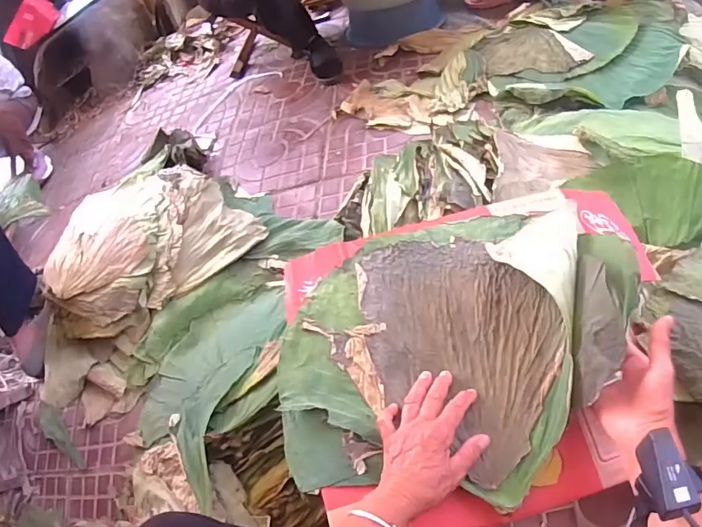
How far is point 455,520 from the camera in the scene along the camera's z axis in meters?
0.44

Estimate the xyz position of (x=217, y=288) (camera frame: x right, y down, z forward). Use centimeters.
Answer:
(-27.5, 4.1, 101.3)

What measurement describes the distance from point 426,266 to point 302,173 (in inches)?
26.79

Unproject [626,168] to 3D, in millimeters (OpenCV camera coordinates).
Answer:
(420, -165, 704)

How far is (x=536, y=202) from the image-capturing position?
646 mm

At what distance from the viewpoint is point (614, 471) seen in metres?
0.43

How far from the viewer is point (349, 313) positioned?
593 millimetres

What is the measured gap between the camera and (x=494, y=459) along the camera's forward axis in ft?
1.49

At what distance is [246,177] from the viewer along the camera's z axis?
49.44 inches

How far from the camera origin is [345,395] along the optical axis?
0.54 m

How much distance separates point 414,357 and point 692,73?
1024mm

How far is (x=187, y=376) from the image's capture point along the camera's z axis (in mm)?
900

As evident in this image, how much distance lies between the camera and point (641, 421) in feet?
1.22

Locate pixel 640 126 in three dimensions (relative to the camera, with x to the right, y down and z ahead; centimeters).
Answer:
(53.1, -28.7, 83.8)

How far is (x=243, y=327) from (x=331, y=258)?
0.34 meters

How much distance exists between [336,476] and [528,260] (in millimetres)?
306
